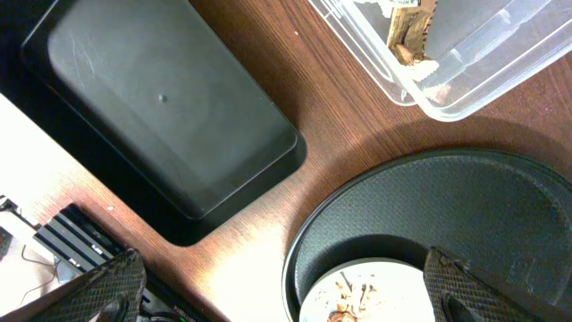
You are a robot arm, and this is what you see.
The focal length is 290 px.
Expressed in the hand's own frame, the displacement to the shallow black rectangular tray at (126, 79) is 6.3in left, 0.7in up and 9.0in forward.
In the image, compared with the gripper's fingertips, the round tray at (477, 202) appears higher.
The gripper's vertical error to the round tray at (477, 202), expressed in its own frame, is 4.4in down.
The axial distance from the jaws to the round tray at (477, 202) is 7.8in.
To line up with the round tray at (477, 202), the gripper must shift right.
